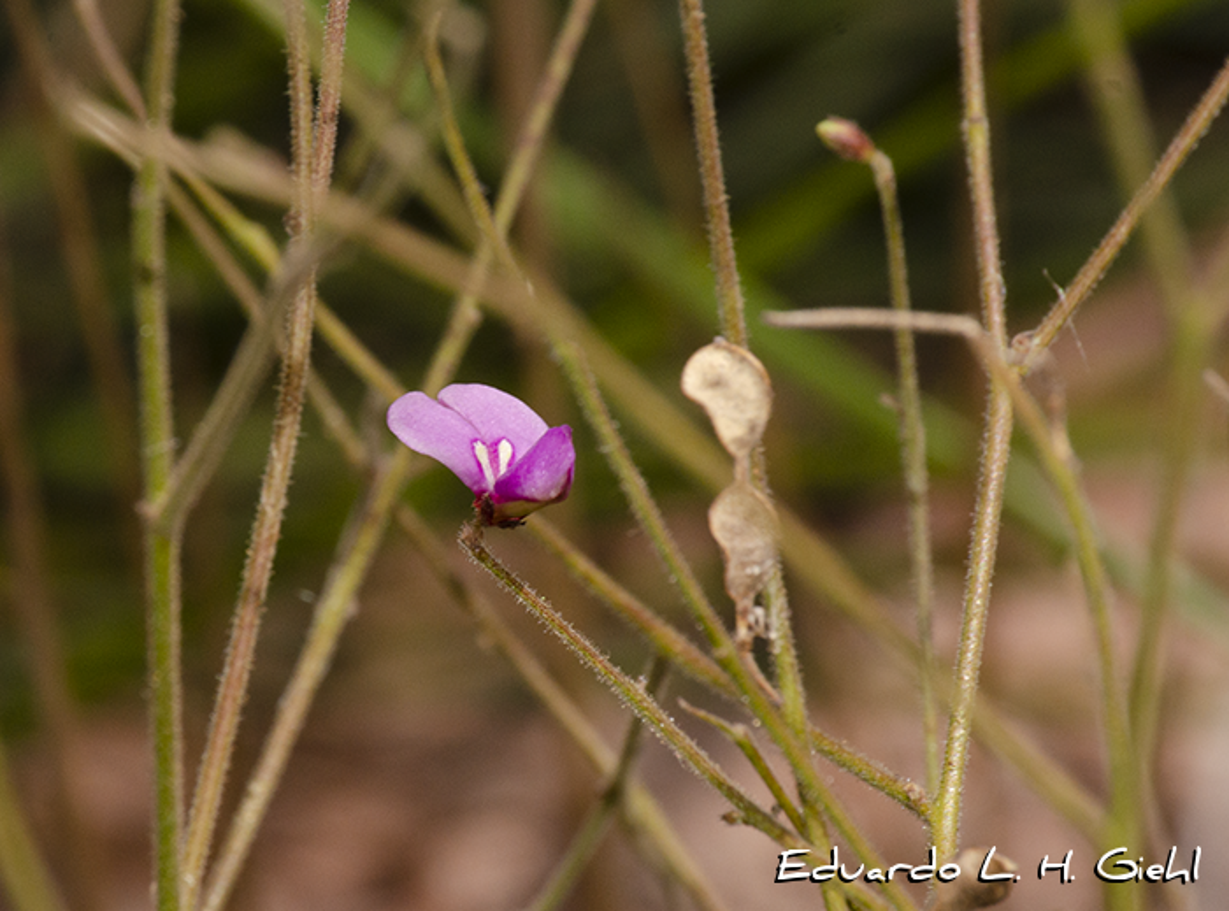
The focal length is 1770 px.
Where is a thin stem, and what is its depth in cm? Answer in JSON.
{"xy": [912, 460], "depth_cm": 8.7}
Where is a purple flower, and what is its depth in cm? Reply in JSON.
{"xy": [488, 448], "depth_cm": 7.1}
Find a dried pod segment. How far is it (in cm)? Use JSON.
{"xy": [745, 553], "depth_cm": 6.7}
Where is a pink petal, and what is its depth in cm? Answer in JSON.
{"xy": [495, 415], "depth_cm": 7.2}
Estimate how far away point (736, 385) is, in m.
0.066
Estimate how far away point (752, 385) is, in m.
0.066
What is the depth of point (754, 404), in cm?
6.6
